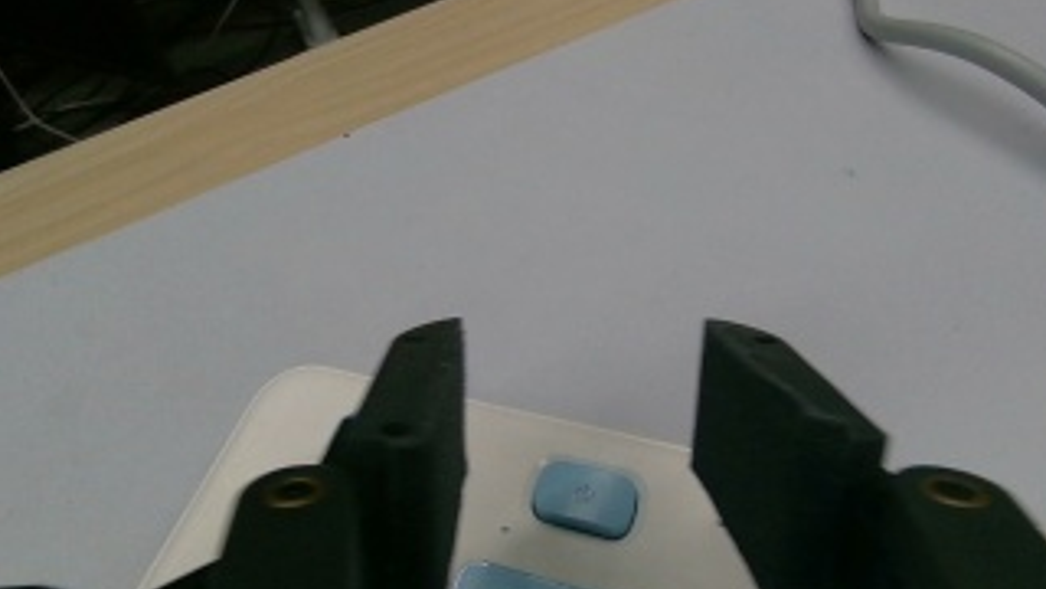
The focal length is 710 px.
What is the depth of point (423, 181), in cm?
22.8
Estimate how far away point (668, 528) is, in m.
0.123
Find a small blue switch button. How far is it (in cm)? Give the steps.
Location: (586, 499)
Edge pixels: (533, 484), (634, 509)
Apparent size = sqrt((634 - 533)^2 + (509 - 484)^2) = 104 px
True size ≈ 1.9 cm
Depth = focal length * true size / apparent size = 710 * 1.9 / 104 = 13.0 cm
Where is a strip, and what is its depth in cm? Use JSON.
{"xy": [671, 548], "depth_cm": 12.1}
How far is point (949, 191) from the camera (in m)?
0.197
